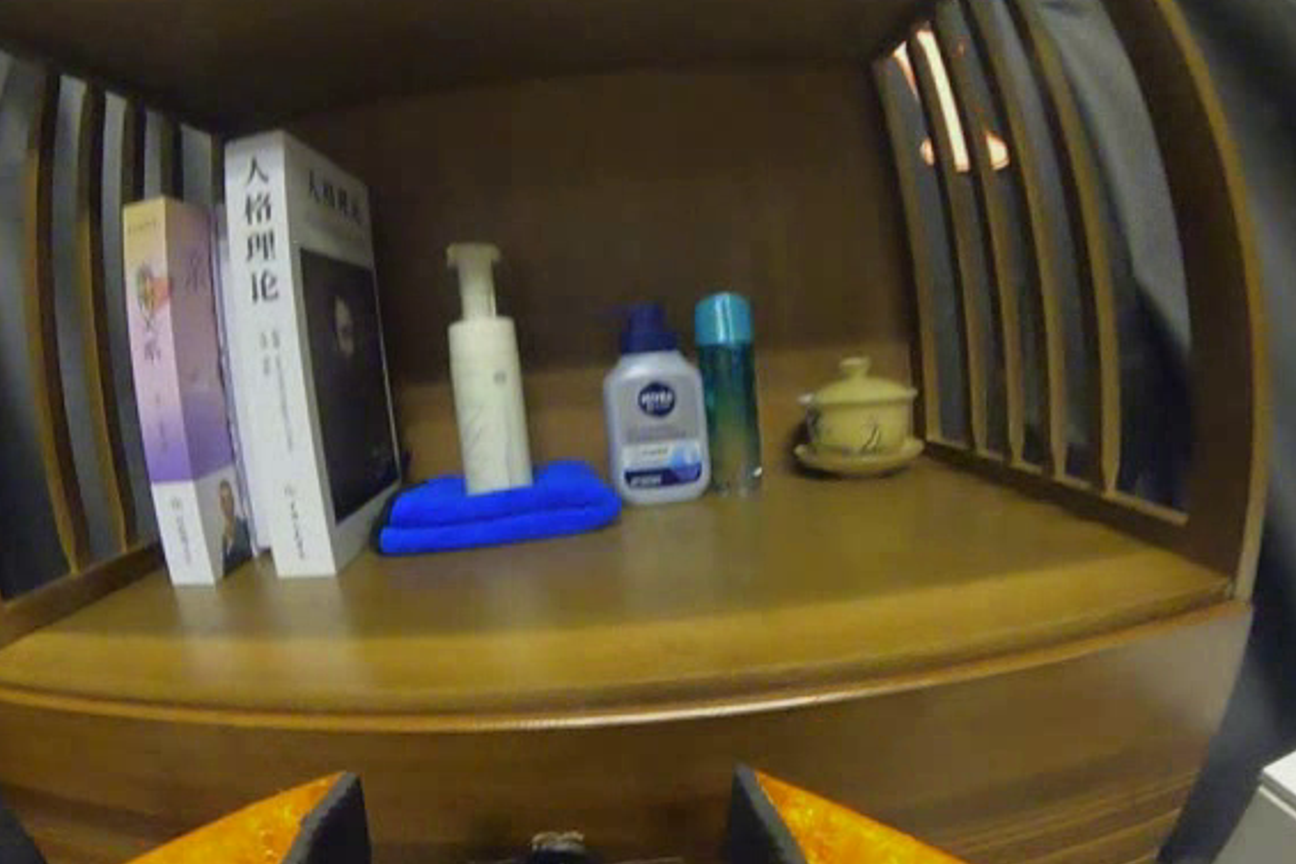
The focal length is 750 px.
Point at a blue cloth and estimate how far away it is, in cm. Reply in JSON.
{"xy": [441, 521], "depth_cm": 41.0}
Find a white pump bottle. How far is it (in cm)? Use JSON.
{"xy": [482, 338], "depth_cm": 45.1}
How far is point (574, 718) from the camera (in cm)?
21.8
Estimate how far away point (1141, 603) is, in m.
0.215
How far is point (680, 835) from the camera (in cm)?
22.2
